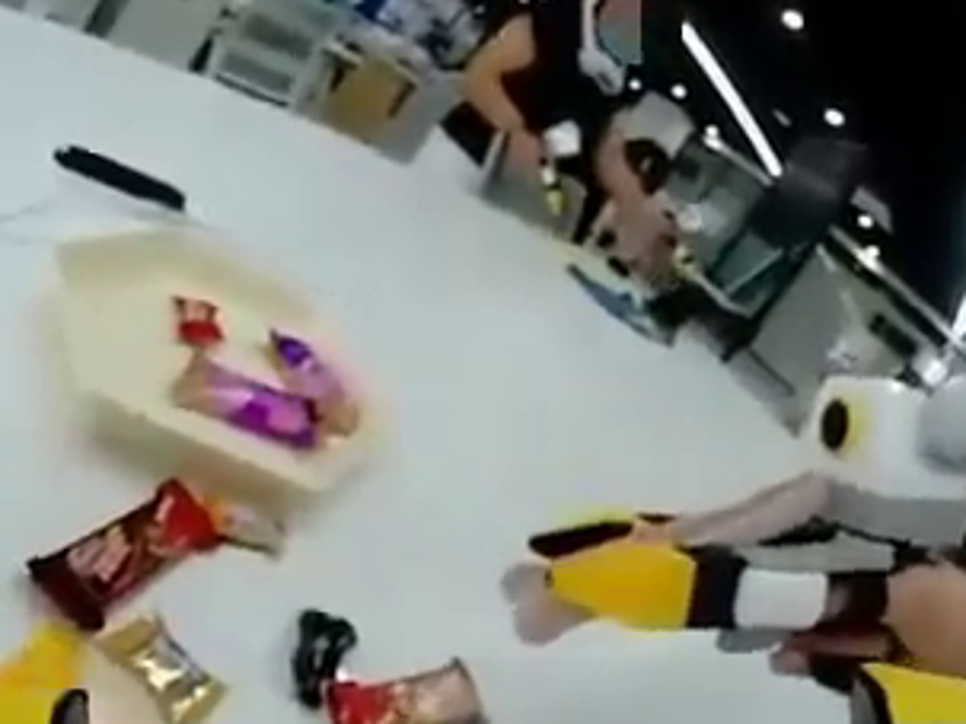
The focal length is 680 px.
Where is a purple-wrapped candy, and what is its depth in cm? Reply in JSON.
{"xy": [215, 390], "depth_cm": 33.4}
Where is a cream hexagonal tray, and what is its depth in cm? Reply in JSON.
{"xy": [116, 279], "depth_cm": 36.5}
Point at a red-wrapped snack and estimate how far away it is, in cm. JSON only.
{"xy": [97, 572], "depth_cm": 21.2}
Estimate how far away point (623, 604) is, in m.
0.220
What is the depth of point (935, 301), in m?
4.687
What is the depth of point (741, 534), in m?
0.244
